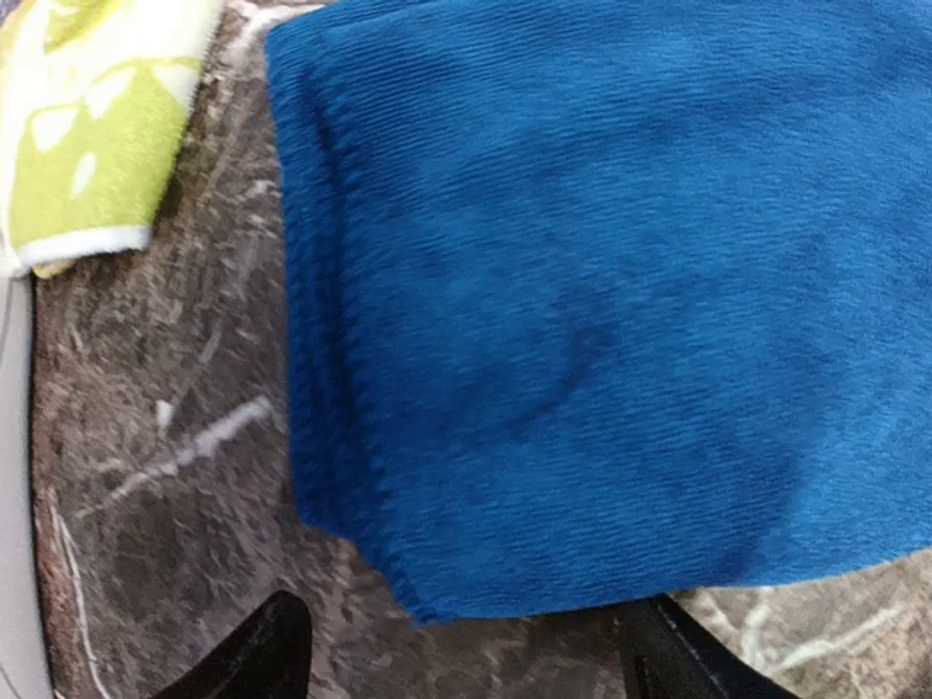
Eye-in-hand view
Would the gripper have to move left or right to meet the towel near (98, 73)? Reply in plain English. Relative to the gripper, the towel near (98, 73) is on the left.
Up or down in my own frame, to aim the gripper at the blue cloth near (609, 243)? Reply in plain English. For pointing at the blue cloth near (609, 243), the required vertical shift in the gripper's frame is up.
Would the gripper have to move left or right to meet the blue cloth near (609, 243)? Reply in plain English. Relative to the gripper, the blue cloth near (609, 243) is on the right.
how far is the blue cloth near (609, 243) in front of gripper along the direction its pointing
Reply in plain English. Depth-wise, along the approach, the blue cloth near (609, 243) lies in front of the fingers by 2.4 cm.
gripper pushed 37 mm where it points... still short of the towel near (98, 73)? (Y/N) Y.
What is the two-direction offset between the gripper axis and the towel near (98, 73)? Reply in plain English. The sideways and vertical offset from the gripper's axis to the towel near (98, 73) is 11.4 cm left and 12.1 cm up.
